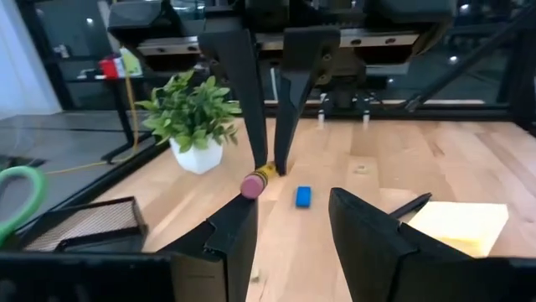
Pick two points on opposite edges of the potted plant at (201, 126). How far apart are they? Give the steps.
Real size ≈ 15.5 cm
Endpoints: (168, 82), (222, 154)
Size in the image = √((222 - 168)² + (154 - 82)²) = 90 px
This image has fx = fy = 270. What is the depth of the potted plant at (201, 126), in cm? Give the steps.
Depth = focal length · real size / size in the image = 270 · 15.5 / 90 = 46.5 cm
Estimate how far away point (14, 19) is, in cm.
372.9
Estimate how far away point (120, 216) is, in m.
0.337
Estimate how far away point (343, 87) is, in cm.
65.2
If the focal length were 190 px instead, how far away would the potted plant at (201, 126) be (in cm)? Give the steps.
Depth = focal length · real size / size in the image = 190 · 15.5 / 90 = 32.7 cm
